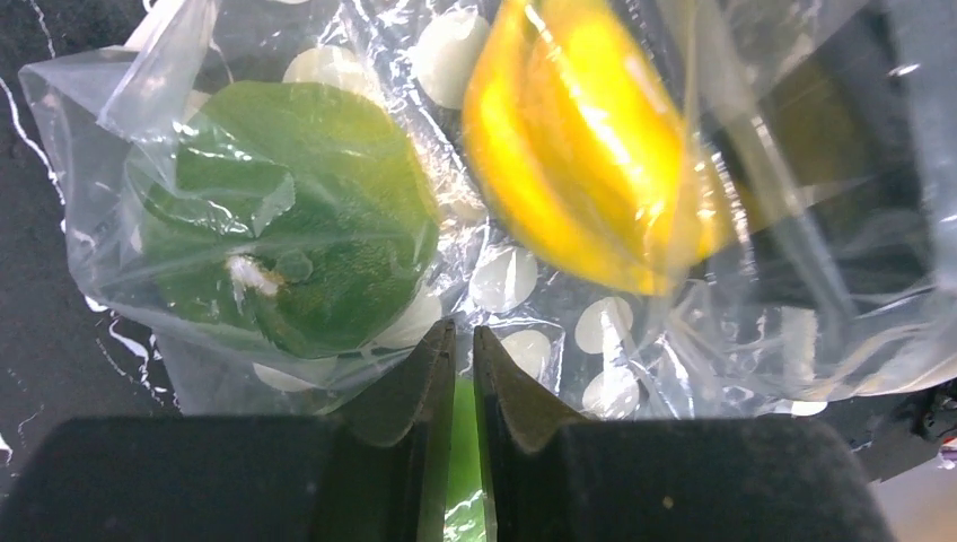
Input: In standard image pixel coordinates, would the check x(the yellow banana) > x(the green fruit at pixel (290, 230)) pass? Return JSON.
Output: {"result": "yes"}
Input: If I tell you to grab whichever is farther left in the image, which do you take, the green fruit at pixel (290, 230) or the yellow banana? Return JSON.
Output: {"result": "the green fruit"}
